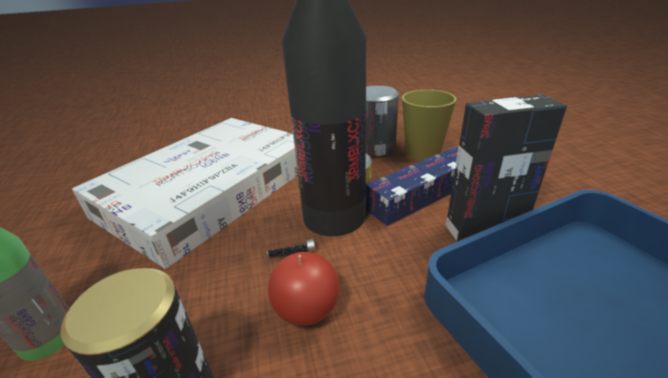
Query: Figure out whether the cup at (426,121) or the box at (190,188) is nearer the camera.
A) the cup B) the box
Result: B) the box
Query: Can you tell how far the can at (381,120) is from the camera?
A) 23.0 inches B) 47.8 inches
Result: A) 23.0 inches
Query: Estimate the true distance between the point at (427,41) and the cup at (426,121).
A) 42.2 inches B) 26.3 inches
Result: A) 42.2 inches
